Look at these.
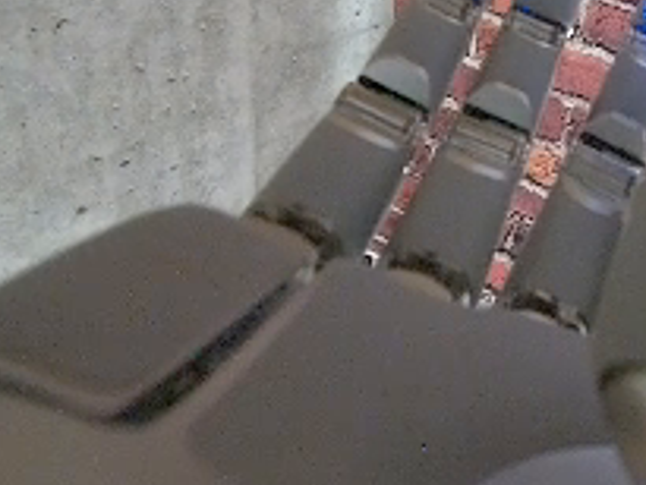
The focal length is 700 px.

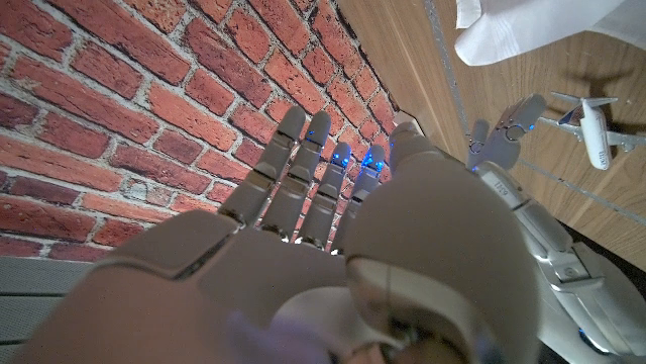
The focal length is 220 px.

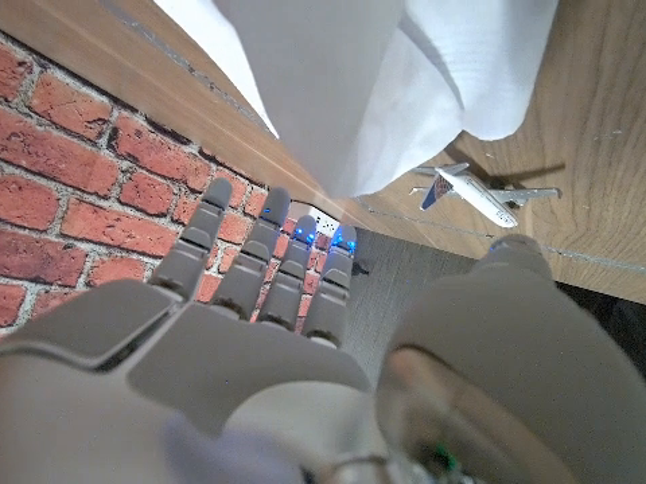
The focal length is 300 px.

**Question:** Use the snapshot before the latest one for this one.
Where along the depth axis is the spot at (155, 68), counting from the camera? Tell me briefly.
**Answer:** I'd say 0.408 m.

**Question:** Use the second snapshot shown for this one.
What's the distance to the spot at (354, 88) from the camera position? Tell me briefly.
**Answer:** Depth: 0.644 m.

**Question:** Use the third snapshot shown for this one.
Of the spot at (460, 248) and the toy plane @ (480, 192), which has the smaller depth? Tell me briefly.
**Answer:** Closer: the toy plane @ (480, 192)

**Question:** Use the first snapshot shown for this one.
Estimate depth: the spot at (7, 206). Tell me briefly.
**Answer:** 0.766 m.

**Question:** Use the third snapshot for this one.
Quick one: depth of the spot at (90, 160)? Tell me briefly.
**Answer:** Its depth is about 0.428 m.

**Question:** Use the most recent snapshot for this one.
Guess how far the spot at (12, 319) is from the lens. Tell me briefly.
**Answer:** It's roughly 0.390 m from the lens.

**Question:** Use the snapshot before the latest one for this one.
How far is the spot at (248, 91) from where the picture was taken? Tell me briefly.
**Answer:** It's roughly 0.506 m from the lens.

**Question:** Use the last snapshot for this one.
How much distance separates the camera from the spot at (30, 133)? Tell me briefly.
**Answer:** Roughly 0.370 m.

